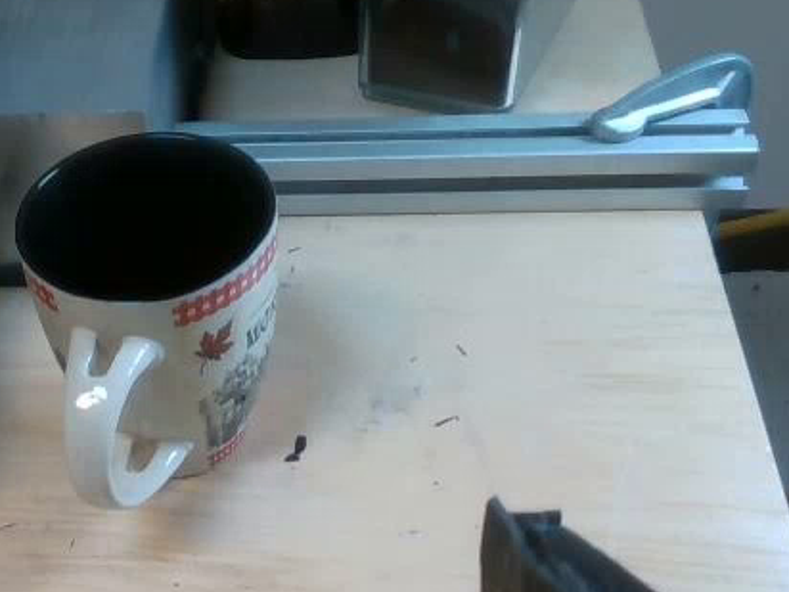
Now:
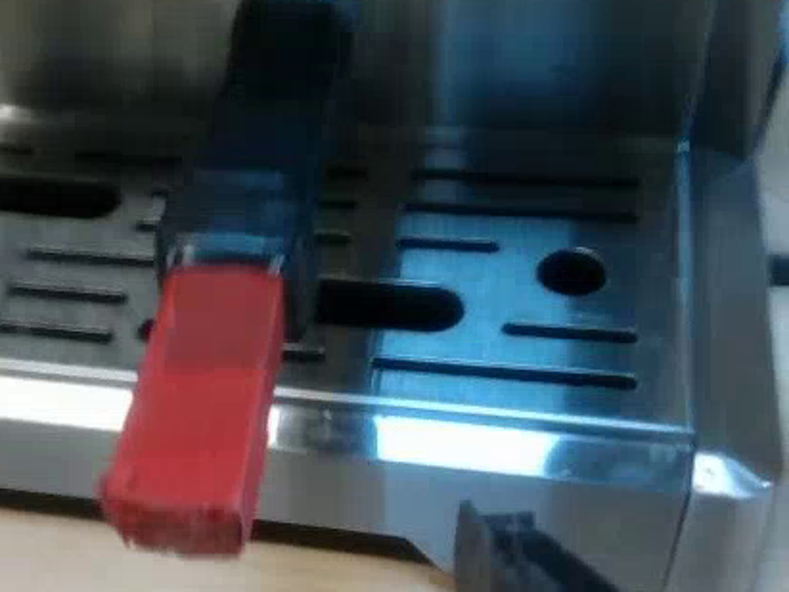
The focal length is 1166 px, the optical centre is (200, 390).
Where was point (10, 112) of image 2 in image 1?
out of view
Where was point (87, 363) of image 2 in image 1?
out of view
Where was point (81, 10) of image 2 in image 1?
out of view
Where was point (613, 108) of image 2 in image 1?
out of view
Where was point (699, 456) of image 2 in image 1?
out of view
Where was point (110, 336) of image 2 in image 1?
out of view
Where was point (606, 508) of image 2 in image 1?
out of view
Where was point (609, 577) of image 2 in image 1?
out of view
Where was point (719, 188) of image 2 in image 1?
out of view
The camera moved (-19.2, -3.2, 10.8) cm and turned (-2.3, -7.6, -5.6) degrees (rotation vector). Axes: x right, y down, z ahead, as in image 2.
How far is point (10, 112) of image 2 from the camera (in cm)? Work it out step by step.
Same point in image 1: out of view, so can't triangulate
Depth by eye ≈ 39.4 cm
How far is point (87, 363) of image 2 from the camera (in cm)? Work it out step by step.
Same point in image 1: out of view, so can't triangulate
Depth by eye ≈ 31.7 cm
